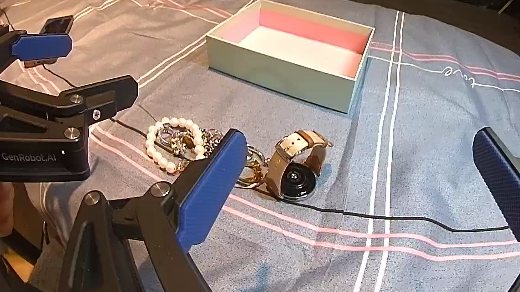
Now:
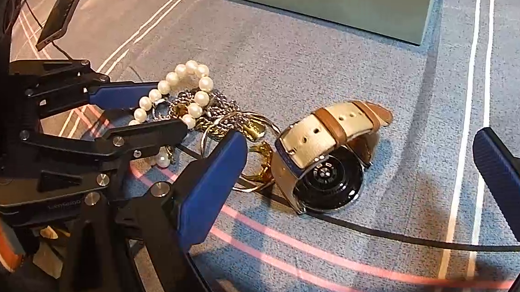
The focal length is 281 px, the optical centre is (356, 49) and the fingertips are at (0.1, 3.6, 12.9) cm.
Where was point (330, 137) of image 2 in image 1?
[305, 143]
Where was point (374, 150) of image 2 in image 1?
[321, 168]
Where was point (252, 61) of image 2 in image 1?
[239, 114]
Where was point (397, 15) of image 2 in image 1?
[332, 93]
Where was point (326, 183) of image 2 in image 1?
[295, 182]
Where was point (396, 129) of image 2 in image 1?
[333, 158]
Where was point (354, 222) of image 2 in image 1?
[312, 205]
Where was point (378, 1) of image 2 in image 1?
[320, 84]
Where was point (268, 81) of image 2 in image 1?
[251, 127]
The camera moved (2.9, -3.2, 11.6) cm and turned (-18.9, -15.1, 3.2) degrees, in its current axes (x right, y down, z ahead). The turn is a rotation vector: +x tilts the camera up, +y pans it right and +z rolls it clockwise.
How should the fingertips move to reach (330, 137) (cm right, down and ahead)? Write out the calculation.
In image 1: (305, 143)
Lens distortion: small
Corrected for the turn = (305, 143) rotated by (18.9, 15.1, -3.2) degrees = (383, 47)
Disparity in y = 47 − 137 = -90 px
Pixels from centre = 47 − 49 = -2 px
Depth = (focal length × move down − pixels from centre × move ahead) ÷ disparity = (281 × (-3.2) − (-2) × 11.6) ÷ (-90) = (-899.2 − (-23.2)) ÷ (-90) = -876 ÷ (-90) = 9.7 cm
Right of the camera ≈ -1.0 cm
Down from the camera ≈ 3.2 cm
From the fingertips = (right, down, depth) − fingertips = (-1.0, 3.2, 9.7) − (0.1, 3.6, 12.9) = (-1.1, -0.4, -3.2) cm
Between the fingers? maybe
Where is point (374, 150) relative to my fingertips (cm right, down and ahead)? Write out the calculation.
In image 1: (321, 168)
Lens distortion: too large to triangulate
Estimated depth ≈ 14.0 cm
Right of the camera ≈ 0.9 cm
Down from the camera ≈ 5.3 cm
From the fingertips = (right, down, depth) − fingertips = (0.9, 5.3, 14.0) − (0.1, 3.6, 12.9) = (0.8, 1.7, 1.1) cm
Between the fingers? no
